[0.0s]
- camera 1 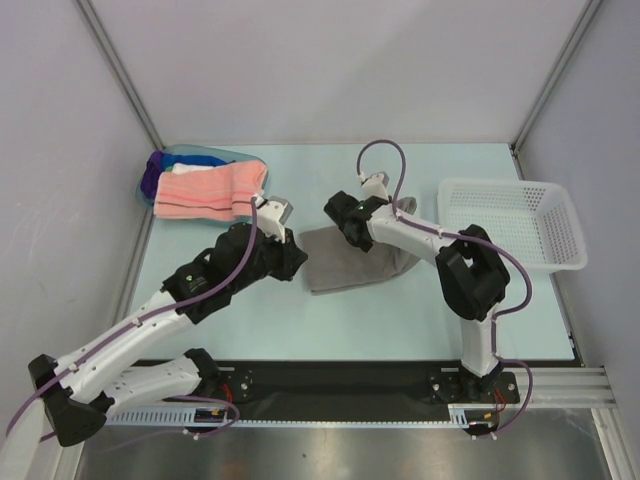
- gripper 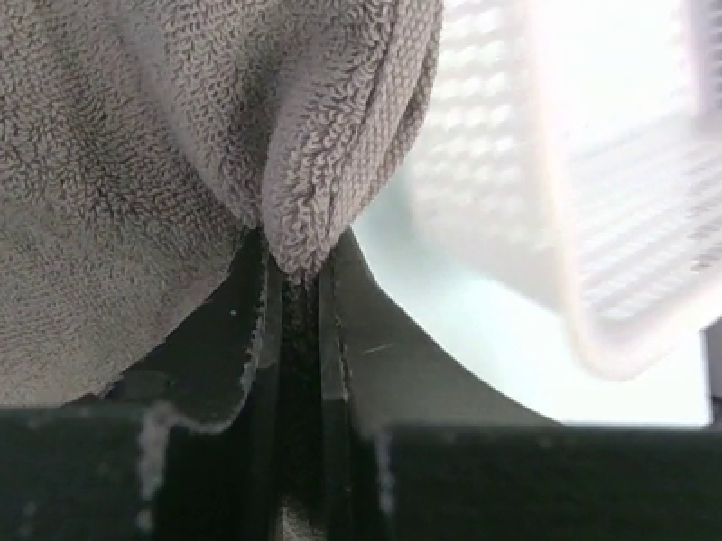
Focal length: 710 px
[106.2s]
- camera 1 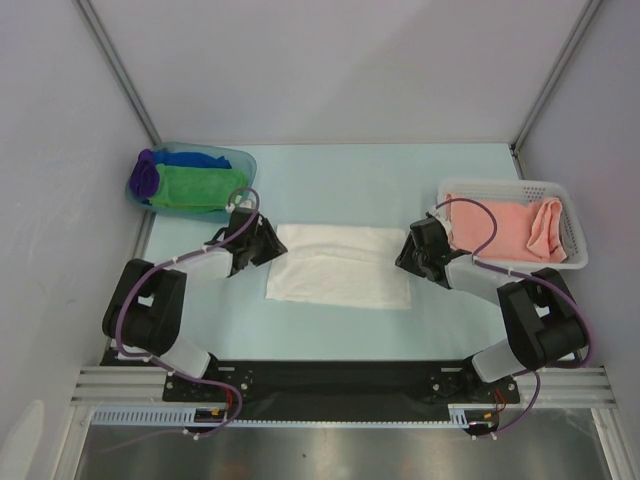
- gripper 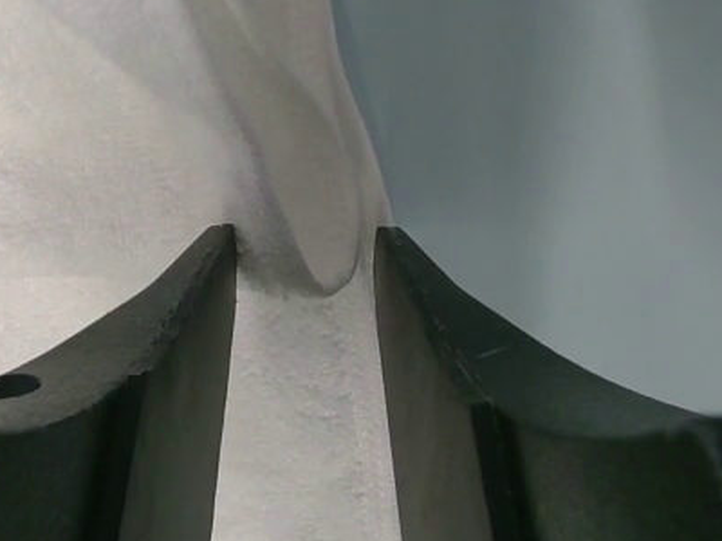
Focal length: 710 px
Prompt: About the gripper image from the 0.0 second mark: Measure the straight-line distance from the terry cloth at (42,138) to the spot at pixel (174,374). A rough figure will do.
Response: approximately 10 cm

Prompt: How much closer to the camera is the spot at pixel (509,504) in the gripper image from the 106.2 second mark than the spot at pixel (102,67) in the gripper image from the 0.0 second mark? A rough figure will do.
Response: 8 cm

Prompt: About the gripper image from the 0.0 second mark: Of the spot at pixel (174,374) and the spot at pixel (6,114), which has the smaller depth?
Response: the spot at pixel (174,374)

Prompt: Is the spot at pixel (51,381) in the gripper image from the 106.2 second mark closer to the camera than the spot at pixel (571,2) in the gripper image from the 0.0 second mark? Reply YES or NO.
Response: YES

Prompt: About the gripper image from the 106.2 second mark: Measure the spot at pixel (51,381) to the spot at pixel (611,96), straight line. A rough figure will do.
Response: approximately 13 cm

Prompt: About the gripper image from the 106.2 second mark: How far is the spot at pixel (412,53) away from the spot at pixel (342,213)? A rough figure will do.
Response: approximately 4 cm

